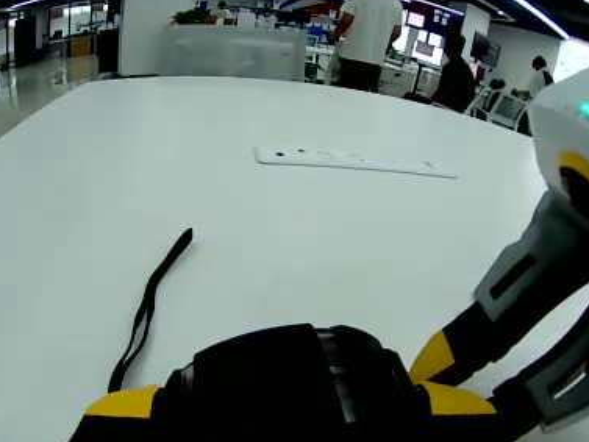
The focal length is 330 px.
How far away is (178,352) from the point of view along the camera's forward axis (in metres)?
0.165

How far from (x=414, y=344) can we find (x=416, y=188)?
252 mm

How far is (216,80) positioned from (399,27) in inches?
96.19

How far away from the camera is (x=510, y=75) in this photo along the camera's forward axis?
5.330 metres

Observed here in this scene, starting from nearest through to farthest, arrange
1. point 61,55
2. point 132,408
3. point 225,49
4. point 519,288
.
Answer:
point 132,408 → point 519,288 → point 225,49 → point 61,55

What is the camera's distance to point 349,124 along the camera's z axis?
0.598 metres

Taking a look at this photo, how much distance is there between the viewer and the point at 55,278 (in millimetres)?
188

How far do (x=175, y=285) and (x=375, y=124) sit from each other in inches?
21.67

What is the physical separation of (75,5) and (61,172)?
6.233 m

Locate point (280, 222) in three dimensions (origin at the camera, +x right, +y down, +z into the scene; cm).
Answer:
(-1.2, 0.1, 28.7)

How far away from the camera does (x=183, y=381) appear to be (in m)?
0.088

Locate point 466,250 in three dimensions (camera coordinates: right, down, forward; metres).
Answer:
(0.169, 0.027, 0.294)

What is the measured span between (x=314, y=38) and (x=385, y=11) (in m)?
2.705

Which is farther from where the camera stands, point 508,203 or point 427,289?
point 508,203

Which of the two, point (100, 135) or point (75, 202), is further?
point (100, 135)

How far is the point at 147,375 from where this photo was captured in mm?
148

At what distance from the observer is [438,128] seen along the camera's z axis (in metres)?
0.740

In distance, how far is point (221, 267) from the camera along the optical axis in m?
0.227

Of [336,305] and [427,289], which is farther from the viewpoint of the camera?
[427,289]

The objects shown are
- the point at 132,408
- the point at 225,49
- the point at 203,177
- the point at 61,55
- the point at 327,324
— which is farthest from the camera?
the point at 61,55

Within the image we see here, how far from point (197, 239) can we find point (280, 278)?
73mm

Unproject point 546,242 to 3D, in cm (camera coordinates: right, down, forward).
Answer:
(11.1, 0.8, 11.5)

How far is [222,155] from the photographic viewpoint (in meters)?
0.391
